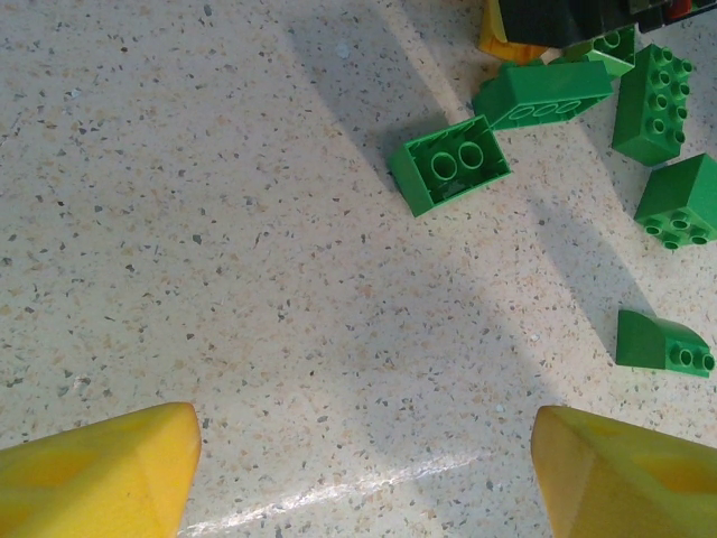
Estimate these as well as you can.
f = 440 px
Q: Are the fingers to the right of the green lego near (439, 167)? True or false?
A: False
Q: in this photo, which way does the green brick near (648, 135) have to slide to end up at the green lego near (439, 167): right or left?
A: left
